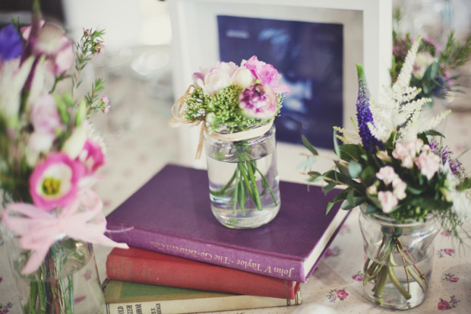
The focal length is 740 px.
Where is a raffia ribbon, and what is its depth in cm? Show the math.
Pixel: (204, 129)
Opposite edges: (172, 115), (262, 134)
Apparent size = sqrt((262 - 172)**2 + (134 - 115)**2) = 92 px
True size ~ 9.1 cm
Distance from the camera = focal length * true size / apparent size = 740 * 9.1 / 92 = 73.2 cm
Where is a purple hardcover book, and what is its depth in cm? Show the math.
Pixel: (221, 245)
Opposite edges: (112, 213), (333, 238)
Apparent size = sqrt((333 - 112)**2 + (238 - 213)**2) = 222 px
True size ~ 23.5 cm
Distance from the camera = focal length * true size / apparent size = 740 * 23.5 / 222 = 78.3 cm
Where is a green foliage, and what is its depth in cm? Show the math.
Pixel: (365, 178)
Opposite edges: (303, 163), (452, 204)
Apparent size = sqrt((452 - 303)**2 + (204 - 163)**2) = 155 px
True size ~ 14.0 cm
Distance from the camera = focal length * true size / apparent size = 740 * 14.0 / 155 = 66.8 cm
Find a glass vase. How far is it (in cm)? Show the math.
Pixel: (396, 259)
Opposite edges: (395, 220), (399, 309)
Apparent size = sqrt((399 - 395)**2 + (309 - 220)**2) = 89 px
True size ~ 8.5 cm
Distance from the camera = focal length * true size / apparent size = 740 * 8.5 / 89 = 70.7 cm
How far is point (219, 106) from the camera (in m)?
0.704
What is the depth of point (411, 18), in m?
1.174
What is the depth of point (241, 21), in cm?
96.1
